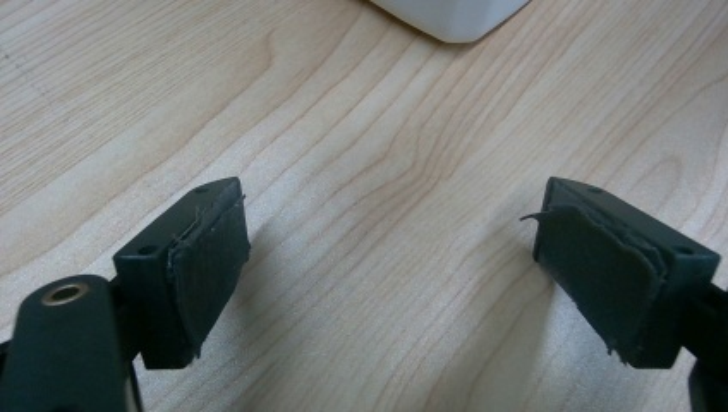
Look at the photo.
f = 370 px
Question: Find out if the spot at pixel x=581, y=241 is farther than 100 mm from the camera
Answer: nope

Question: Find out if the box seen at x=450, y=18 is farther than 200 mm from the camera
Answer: nope

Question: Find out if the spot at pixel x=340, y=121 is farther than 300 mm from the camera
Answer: nope

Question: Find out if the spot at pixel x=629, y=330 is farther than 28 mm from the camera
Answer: yep

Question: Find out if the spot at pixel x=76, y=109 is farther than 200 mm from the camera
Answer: nope

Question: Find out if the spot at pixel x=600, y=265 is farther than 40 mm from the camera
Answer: yep

